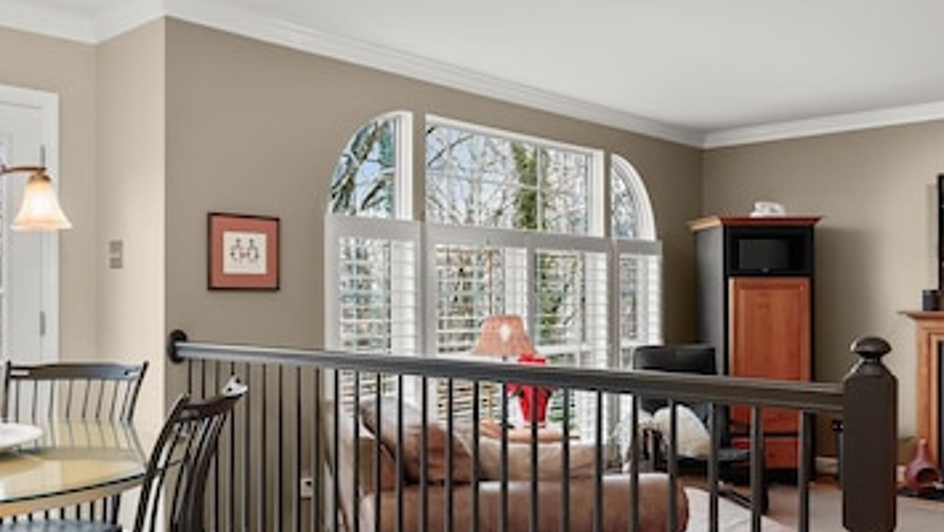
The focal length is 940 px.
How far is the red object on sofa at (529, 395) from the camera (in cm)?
479.3
